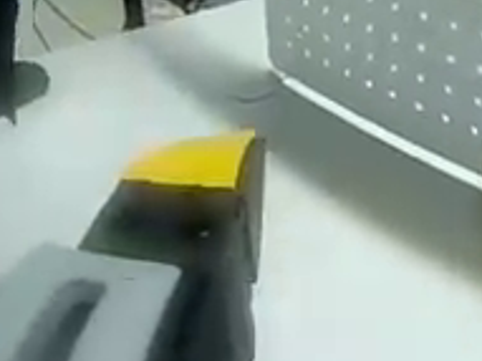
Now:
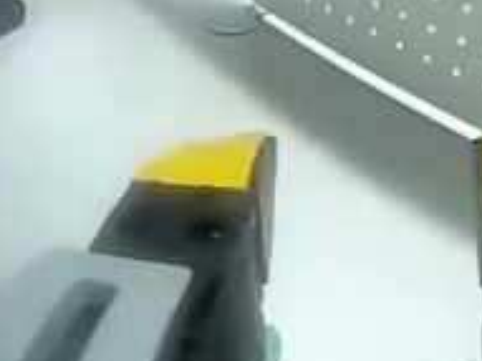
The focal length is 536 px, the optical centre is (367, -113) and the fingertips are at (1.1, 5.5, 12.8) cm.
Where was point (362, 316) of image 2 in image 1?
out of view
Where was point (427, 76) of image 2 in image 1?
[447, 135]
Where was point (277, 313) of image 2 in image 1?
out of view
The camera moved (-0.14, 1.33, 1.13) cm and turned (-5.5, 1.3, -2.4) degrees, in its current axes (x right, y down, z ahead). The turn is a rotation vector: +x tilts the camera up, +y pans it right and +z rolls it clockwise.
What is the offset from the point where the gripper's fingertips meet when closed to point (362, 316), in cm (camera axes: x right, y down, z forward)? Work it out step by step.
Same point in image 1: out of view, so can't triangulate
Depth ≈ 20.5 cm
Right of the camera ≈ -0.3 cm
Down from the camera ≈ 21.6 cm
Offset = (right, down, depth) - fingertips = (-0.3, 21.6, 20.5) - (1.1, 5.5, 12.8) = (-1.4, 16.1, 7.7) cm
Would the fingertips close on that exact spot? no
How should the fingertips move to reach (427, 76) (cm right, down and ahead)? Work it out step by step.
Same point in image 1: (447, 135)
Lens distortion: too large to triangulate
Depth ≈ 37.3 cm
Right of the camera ≈ 4.4 cm
Down from the camera ≈ 13.9 cm
Offset = (right, down, depth) - fingertips = (4.4, 13.9, 37.3) - (1.1, 5.5, 12.8) = (3.3, 8.4, 24.5) cm
Would the fingertips close on that exact spot? no
